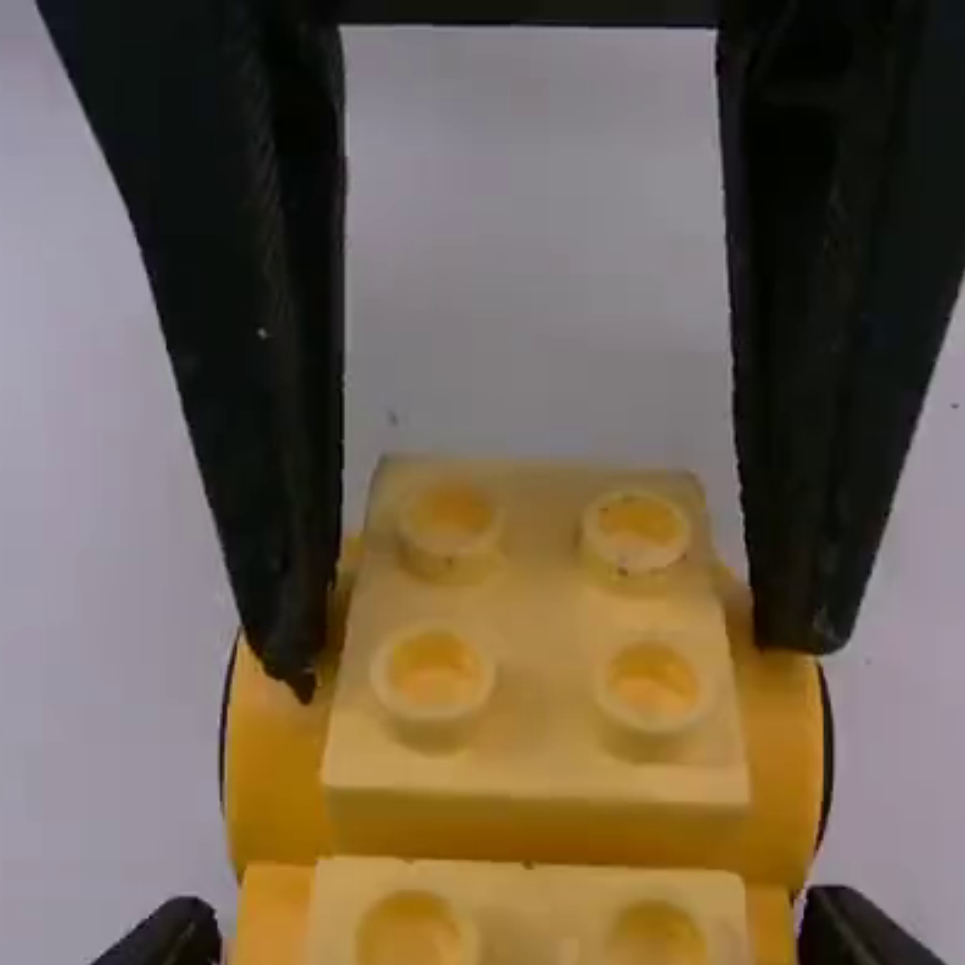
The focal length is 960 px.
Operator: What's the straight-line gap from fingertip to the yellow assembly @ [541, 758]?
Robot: About 1.3 inches from the yellow assembly @ [541, 758].
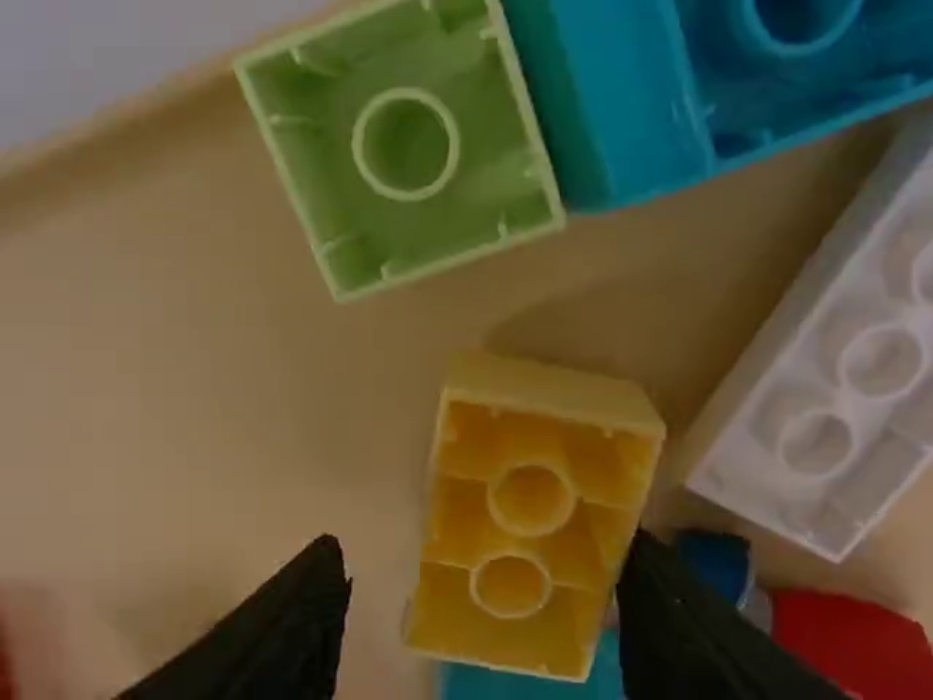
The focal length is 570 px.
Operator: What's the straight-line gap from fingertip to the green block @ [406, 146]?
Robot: About 2.6 inches from the green block @ [406, 146].
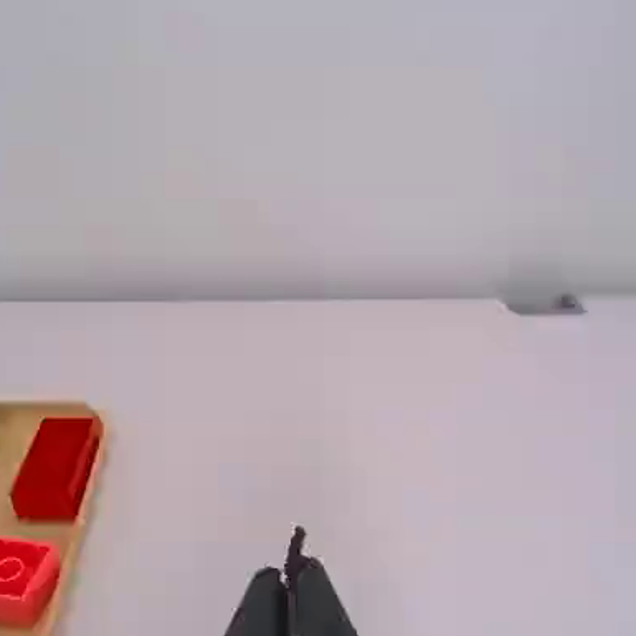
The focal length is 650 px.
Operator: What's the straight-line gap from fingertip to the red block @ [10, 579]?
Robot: About 9.4 inches from the red block @ [10, 579].
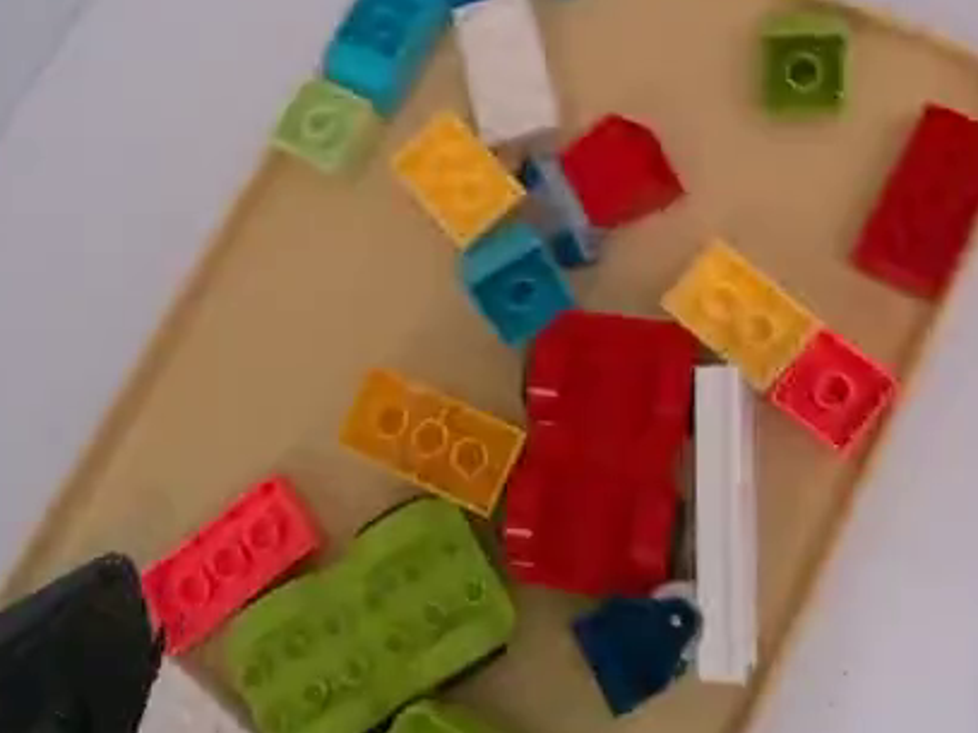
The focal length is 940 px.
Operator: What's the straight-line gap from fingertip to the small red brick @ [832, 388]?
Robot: About 9.4 inches from the small red brick @ [832, 388].
